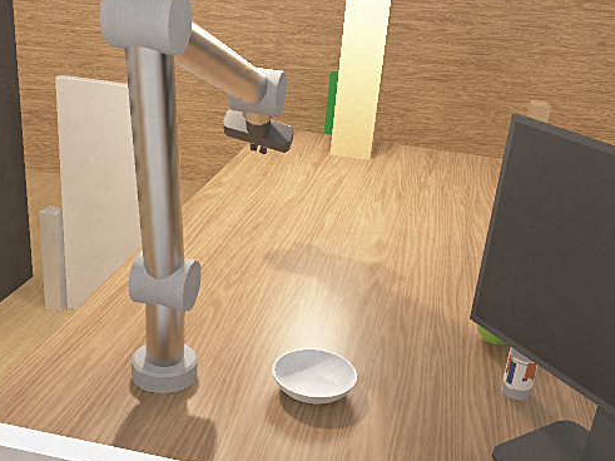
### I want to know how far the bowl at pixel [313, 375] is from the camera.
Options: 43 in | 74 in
43 in

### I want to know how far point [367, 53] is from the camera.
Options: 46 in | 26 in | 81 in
81 in

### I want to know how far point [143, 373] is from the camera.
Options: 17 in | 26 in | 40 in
40 in

